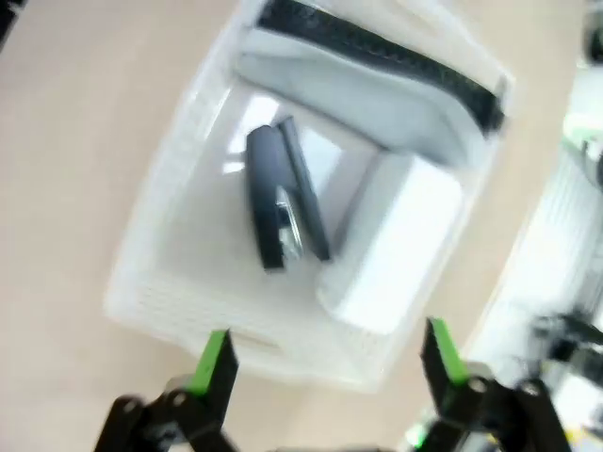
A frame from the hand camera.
Measured in 3D, the distance from the basket at (180, 301) to the stapler at (278, 198) is 11.2 cm.
The 3D distance between the box at (396, 240) and the pouch at (377, 76) comes to 11.0 cm.
Judging from the image, the box at (396, 240) is about 12.9 cm long.
